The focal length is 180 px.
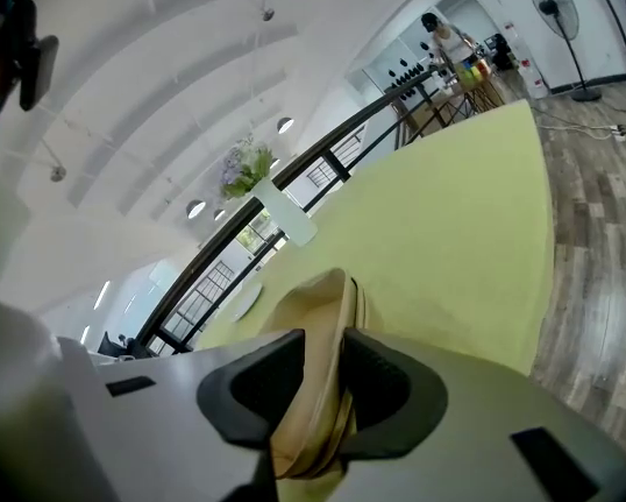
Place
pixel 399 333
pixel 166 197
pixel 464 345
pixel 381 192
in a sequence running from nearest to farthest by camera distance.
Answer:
pixel 464 345
pixel 399 333
pixel 381 192
pixel 166 197

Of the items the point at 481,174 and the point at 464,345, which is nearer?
the point at 464,345

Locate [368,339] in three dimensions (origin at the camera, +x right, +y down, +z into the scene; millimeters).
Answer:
(28, 47, 85)

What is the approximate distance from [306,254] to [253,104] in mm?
5255

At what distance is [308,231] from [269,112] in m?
5.755

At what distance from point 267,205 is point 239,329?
36.1 cm

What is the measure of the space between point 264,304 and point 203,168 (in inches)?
210.02

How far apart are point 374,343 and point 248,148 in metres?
0.526

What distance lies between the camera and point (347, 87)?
3.265 meters

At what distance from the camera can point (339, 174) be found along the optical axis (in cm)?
97.5

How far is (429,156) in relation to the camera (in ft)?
1.148

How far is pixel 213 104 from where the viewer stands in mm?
2805

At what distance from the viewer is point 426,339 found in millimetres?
124

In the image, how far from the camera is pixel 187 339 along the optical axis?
2.716ft

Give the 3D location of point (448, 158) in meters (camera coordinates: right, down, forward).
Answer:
(0.282, -0.190, 0.279)

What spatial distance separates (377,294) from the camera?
20.2cm

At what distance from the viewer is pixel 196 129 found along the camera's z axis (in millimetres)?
3060

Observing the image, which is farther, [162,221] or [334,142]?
[162,221]

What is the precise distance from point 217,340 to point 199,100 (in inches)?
167.99

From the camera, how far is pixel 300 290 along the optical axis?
19.3 centimetres

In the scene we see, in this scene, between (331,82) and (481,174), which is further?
(331,82)

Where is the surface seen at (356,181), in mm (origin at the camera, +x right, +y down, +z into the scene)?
(184, -296, 694)

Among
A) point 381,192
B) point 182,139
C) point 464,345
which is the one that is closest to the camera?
point 464,345
